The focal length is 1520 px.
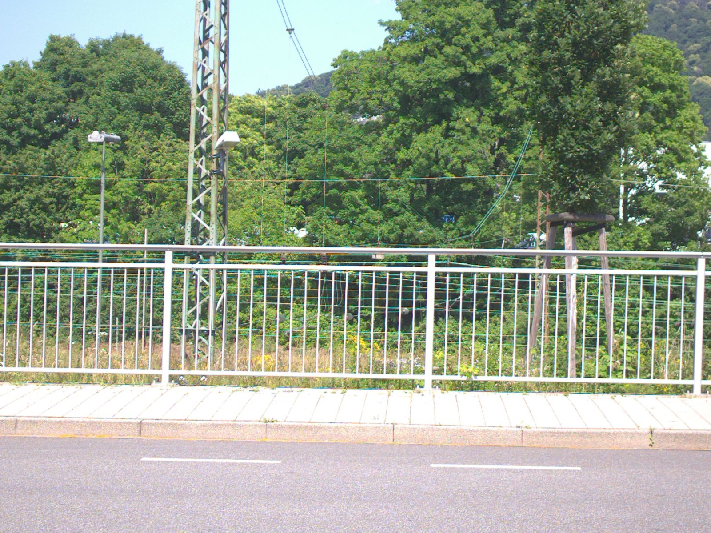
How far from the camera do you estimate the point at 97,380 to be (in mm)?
15137

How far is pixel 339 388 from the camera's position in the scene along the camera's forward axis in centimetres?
1444

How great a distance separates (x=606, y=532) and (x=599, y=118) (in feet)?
25.9

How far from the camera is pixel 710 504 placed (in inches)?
355

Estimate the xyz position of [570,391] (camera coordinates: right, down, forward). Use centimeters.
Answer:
(210, 121, 1488)

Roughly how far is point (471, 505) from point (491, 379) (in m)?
5.27

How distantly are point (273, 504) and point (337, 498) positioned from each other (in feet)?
1.25

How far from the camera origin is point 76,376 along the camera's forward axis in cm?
1488

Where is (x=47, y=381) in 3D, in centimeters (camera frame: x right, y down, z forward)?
(-309, 114, 1525)

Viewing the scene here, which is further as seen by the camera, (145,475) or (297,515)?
(145,475)

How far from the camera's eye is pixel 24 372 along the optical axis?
14639 millimetres

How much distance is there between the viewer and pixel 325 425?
1198 cm

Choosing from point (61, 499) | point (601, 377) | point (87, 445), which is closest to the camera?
point (61, 499)

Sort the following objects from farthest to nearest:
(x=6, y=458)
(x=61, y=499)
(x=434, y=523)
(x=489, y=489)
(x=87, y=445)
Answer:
(x=87, y=445), (x=6, y=458), (x=489, y=489), (x=61, y=499), (x=434, y=523)

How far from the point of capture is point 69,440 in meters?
11.8

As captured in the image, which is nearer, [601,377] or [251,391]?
[251,391]

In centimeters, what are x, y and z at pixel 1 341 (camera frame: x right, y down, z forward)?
(-386, 82, 1658)

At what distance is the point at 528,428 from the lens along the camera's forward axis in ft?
39.5

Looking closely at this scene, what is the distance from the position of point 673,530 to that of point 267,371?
7.71m

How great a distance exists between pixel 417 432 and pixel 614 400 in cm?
252

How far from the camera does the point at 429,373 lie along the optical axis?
570 inches

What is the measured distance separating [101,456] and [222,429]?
1479 mm

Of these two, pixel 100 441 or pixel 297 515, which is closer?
pixel 297 515
